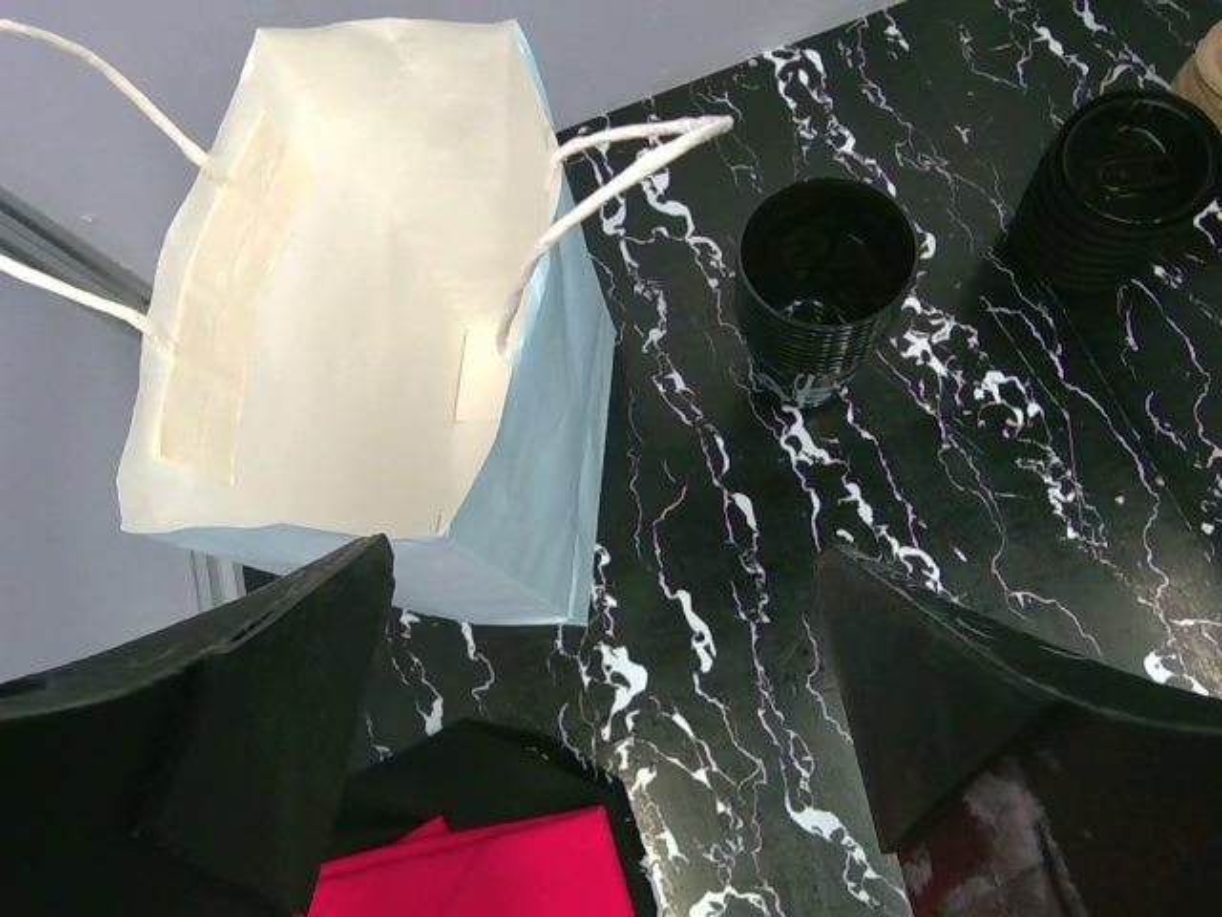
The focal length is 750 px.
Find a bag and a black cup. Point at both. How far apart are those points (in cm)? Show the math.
Bag: pixel (363, 239), depth ≈ 39.4 cm
Black cup: pixel (829, 243), depth ≈ 42.1 cm
Difference across the image ≈ 25.5 cm
Depth difference = 42.1 - 39.4 = 2.7 cm
Total distance = √(difference across the image² + depth difference²) = √(25.5² + 2.7²) = 25.6 cm
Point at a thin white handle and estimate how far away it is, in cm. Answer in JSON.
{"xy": [193, 151], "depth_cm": 28.0}
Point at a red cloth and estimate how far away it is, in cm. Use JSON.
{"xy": [541, 868], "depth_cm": 39.9}
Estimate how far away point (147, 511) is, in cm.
25.0
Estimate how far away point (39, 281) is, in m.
0.244
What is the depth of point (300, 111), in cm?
32.0
